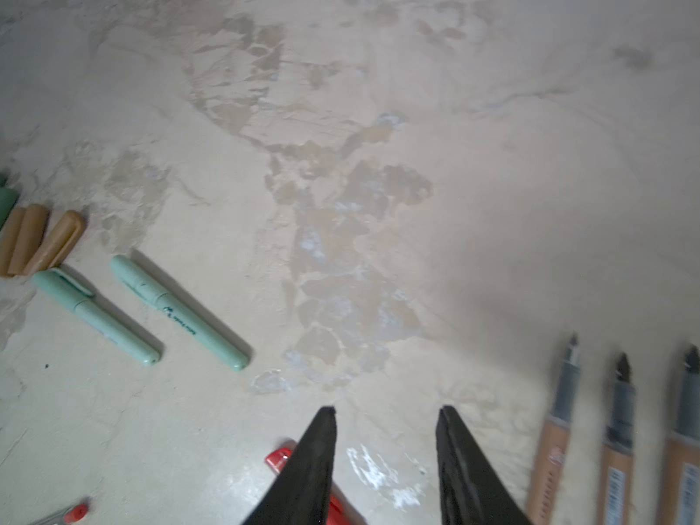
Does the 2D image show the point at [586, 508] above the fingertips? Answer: no
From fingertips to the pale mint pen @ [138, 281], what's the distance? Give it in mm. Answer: about 219 millimeters
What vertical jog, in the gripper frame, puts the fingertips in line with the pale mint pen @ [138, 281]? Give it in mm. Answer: down by 23 millimeters
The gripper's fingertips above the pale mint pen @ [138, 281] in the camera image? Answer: no
